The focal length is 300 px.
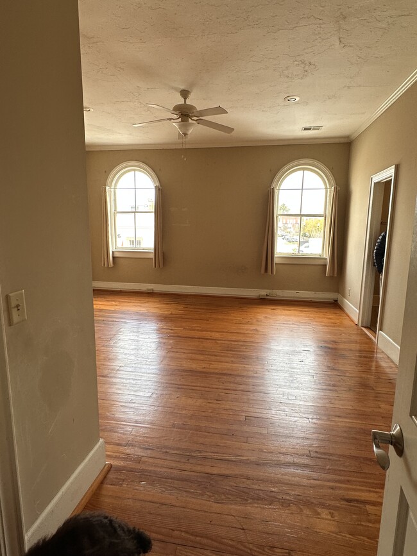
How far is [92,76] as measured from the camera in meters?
3.07

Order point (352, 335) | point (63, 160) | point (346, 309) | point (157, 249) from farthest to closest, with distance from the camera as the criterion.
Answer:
point (157, 249) → point (346, 309) → point (352, 335) → point (63, 160)

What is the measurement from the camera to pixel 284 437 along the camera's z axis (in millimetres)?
2035

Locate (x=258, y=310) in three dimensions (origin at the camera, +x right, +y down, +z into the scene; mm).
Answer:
(861, 567, 5129)

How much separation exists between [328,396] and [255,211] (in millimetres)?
3989

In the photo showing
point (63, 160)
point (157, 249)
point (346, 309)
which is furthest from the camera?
point (157, 249)

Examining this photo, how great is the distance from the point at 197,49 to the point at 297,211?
12.3ft

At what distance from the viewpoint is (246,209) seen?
582cm

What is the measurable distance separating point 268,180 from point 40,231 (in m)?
5.13

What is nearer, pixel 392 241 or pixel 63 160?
pixel 63 160

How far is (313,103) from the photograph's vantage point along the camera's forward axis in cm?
373

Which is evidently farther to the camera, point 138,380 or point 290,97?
point 290,97

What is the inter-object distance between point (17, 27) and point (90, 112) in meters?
3.57

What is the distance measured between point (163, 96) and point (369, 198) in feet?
9.96

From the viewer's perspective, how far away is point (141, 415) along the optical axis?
226 centimetres

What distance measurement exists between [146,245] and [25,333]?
212 inches

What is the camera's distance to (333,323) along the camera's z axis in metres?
4.53

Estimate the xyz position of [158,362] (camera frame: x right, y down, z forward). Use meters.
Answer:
(-0.53, 0.90, 3.16)

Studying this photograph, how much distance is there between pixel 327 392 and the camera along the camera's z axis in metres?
2.62

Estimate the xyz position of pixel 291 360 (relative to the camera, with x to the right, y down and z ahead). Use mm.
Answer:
(918, 907, 3271)

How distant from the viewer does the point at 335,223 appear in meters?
5.39

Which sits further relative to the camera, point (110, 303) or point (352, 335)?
point (110, 303)

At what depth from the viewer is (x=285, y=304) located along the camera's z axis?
5.54 metres
